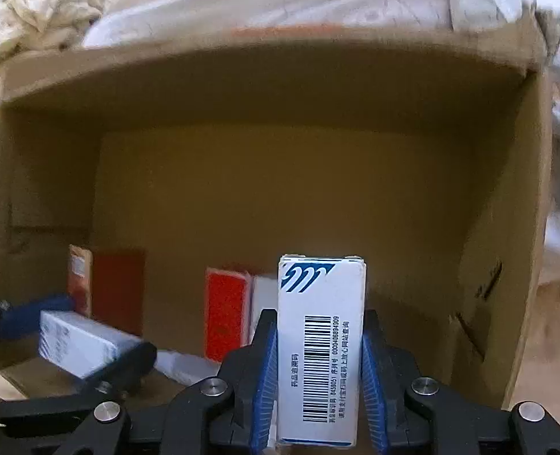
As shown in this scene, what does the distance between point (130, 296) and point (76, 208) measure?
82 mm

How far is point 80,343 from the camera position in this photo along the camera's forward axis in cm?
15.0

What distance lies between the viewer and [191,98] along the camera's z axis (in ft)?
0.50

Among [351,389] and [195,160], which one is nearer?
[351,389]

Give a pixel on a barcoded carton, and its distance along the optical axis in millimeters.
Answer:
(321, 351), 100 millimeters

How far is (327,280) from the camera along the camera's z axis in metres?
0.10

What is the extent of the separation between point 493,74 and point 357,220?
10.4 cm

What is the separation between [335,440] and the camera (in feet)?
0.31

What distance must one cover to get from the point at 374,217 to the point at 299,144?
5.6 cm

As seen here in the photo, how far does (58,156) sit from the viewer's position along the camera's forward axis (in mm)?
210

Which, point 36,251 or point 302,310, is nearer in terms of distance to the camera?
point 302,310

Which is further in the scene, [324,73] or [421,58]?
[324,73]

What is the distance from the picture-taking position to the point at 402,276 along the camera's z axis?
165mm

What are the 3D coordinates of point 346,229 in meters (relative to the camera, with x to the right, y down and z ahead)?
(0.034, 0.001, 0.175)

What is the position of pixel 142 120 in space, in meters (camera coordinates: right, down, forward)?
(-0.088, -0.067, 0.200)

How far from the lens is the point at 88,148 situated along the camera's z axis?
0.759 feet

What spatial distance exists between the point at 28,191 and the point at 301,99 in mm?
192

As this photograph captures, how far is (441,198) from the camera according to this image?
158mm
